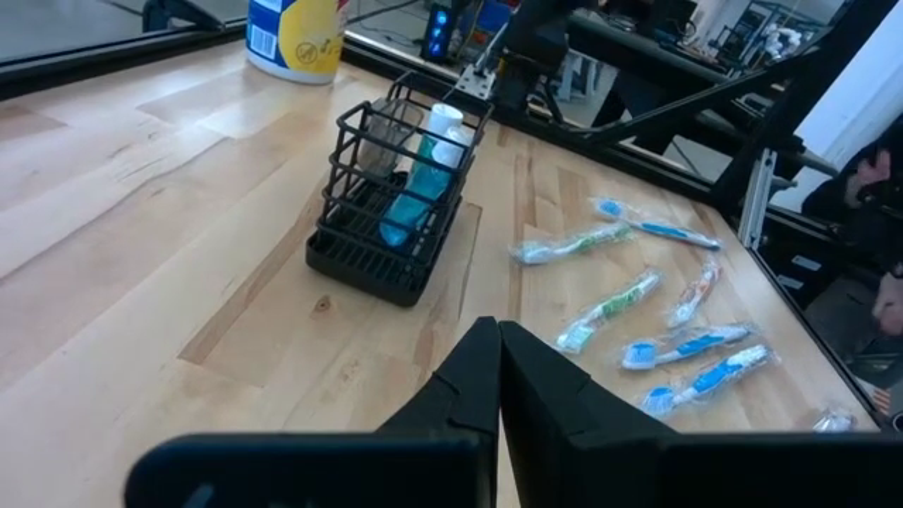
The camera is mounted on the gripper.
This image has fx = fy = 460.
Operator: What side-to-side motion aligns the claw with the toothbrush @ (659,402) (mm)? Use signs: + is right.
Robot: 115
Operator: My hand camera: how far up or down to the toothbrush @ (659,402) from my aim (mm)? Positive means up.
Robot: -123
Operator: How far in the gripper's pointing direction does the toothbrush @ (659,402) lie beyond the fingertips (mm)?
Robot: 136
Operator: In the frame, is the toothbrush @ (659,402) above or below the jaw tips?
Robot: below
